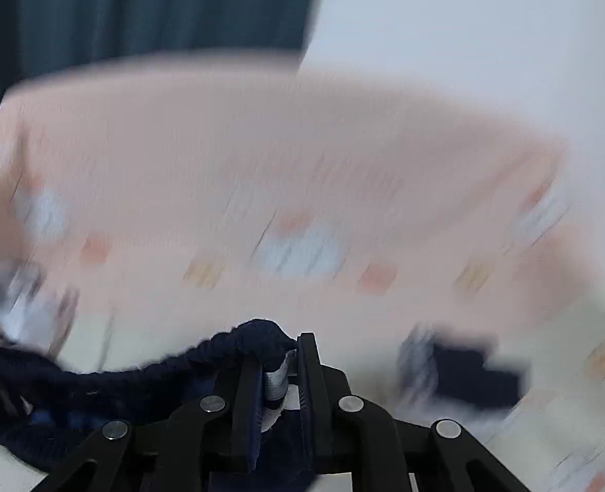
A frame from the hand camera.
- Let me know the depth of point (286, 135).
- Approx. 0.532 m
- How far does point (39, 69) lie from the point of view of this shot?
- Approx. 0.459 m
- Is point (517, 287) less than 1 m out from the lens?
- Yes
- how much farther is point (507, 308) compared to point (106, 57)
- Approx. 0.118 m
